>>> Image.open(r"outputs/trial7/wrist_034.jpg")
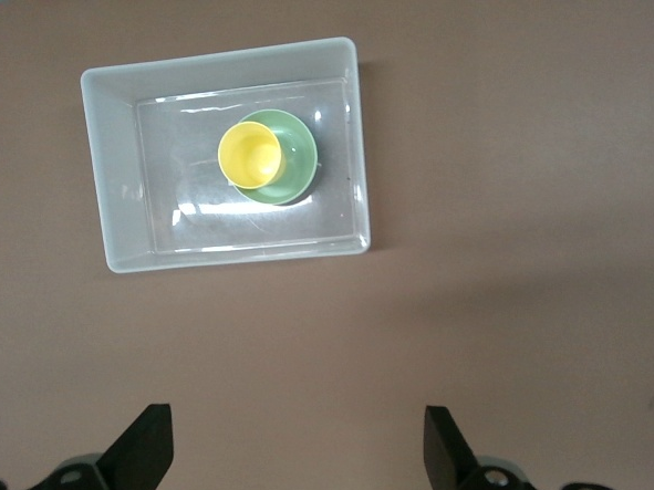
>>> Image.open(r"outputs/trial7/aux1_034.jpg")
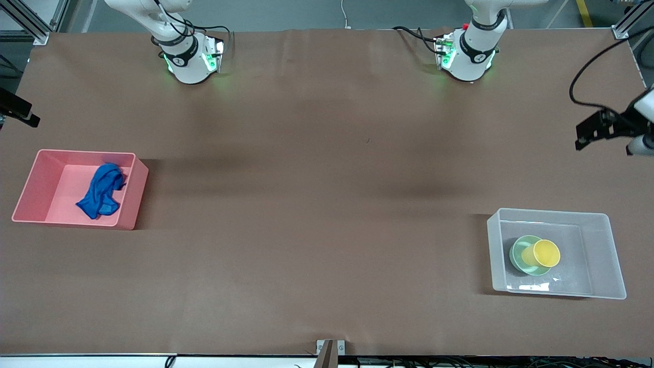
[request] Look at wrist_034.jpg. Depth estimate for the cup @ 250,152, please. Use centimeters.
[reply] The cup @ 250,152 sits 52 cm from the camera.
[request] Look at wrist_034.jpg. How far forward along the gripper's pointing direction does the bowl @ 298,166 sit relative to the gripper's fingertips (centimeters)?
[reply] The approach depth from the fingertips to the bowl @ 298,166 is about 39 cm.
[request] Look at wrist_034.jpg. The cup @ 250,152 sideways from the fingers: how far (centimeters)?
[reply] With respect to the gripper tips, the lateral displacement of the cup @ 250,152 is 8 cm left.
